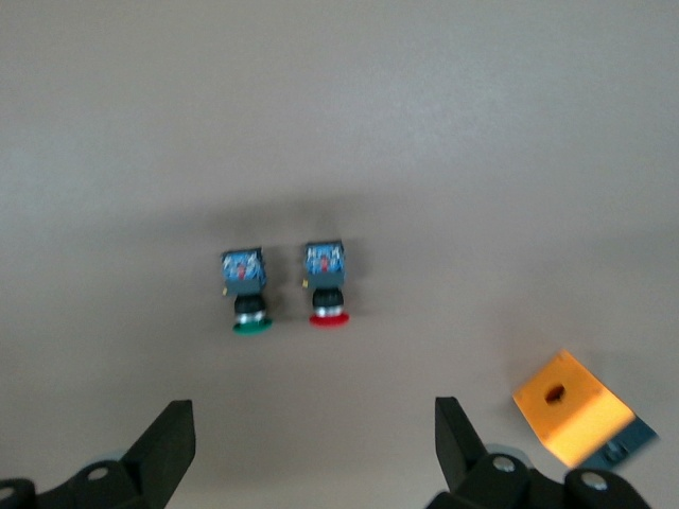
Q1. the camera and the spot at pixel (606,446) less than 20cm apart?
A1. no

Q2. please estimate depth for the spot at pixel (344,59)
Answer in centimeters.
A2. ~35.2cm

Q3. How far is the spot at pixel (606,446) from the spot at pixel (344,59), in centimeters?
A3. ~39.8cm

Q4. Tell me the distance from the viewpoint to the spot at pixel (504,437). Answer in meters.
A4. ~0.433m

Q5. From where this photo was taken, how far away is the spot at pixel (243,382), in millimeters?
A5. ~430mm

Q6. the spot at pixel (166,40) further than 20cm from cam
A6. yes

